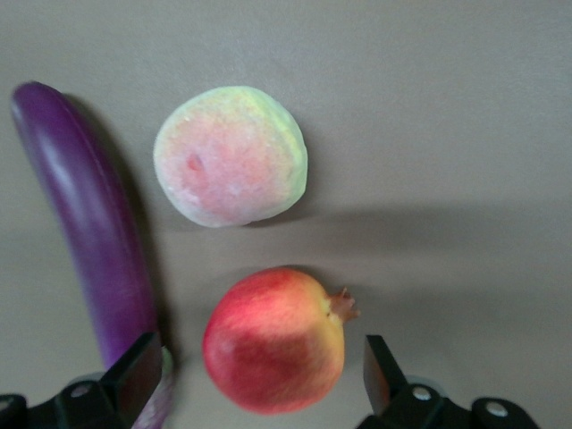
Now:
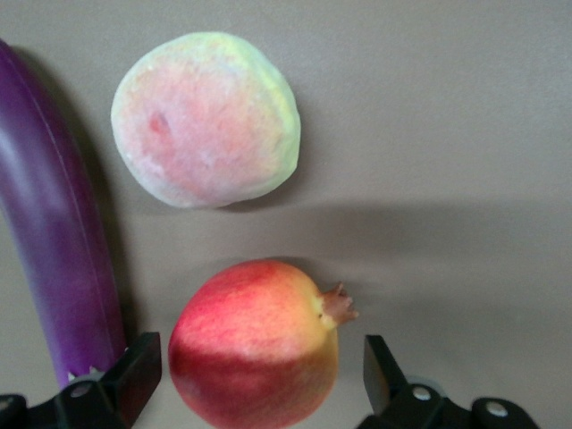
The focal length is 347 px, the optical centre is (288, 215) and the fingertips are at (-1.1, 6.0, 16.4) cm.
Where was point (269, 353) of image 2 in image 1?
[287, 345]
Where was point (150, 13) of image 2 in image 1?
[177, 62]
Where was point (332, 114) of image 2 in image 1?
[334, 142]
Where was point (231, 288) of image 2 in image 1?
[253, 293]
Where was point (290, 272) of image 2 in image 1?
[301, 278]
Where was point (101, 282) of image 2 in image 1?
[141, 291]
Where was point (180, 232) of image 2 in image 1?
[206, 246]
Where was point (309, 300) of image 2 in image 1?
[319, 302]
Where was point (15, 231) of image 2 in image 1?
[74, 249]
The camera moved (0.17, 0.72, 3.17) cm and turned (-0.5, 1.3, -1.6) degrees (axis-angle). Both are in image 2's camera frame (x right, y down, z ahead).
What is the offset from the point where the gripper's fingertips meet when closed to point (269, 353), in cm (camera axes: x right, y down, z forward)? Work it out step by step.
In image 1: (287, 345)
Lens distortion: small
Without the rotation = (287, 345) rotated by (0.5, -1.3, 1.6) degrees = (276, 341)
Disparity in y = 341 − 353 = -12 px
Pixels from centre = 341 − 215 = 126 px
Depth = (focal length × move down − pixels from centre × move ahead) / disparity = (347 × 0.72 − 126 × 3.17) / (-12) = (249.84 − 399.42) / (-12) = -149.58 / (-12) = 12.5 cm
Right of the camera = (x − centre x) × depth / focal length = (269 − 288) × 12.5 / 347 = -0.7 cm
Down from the camera = (y − centre y) × depth / focal length = (353 − 215) × 12.5 / 347 = 5.0 cm
Offset = (right, down, depth) − fingertips = (-0.7, 5.0, 12.5) − (-1.1, 6.0, 16.4) = (0.4, -1.0, -3.9) cm
Is that point where the fingertips would close? maybe
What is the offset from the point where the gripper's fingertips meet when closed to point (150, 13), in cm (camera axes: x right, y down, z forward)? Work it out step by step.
In image 1: (177, 62)
Lens distortion: small
Without the rotation = (177, 62) rotated by (0.5, -1.3, 1.6) degrees = (172, 54)
Disparity in y = 54 − 13 = 41 px
Pixels from centre = 54 − 215 = -161 px
Depth = (focal length × move down − pixels from centre × move ahead) / disparity = (347 × 0.72 − (-161) × 3.17) / 41 = (249.84 − (-510.37)) / 41 = 760.21 / 41 = 18.5 cm
Right of the camera = (x − centre x) × depth / focal length = (150 − 288) × 18.5 / 347 = -7.4 cm
Down from the camera = (y − centre y) × depth / focal length = (13 − 215) × 18.5 / 347 = -10.8 cm
Offset = (right, down, depth) − fingertips = (-7.4, -10.8, 18.5) − (-1.1, 6.0, 16.4) = (-6.3, -16.8, 2.1) cm
Is that point where the fingertips would close? no
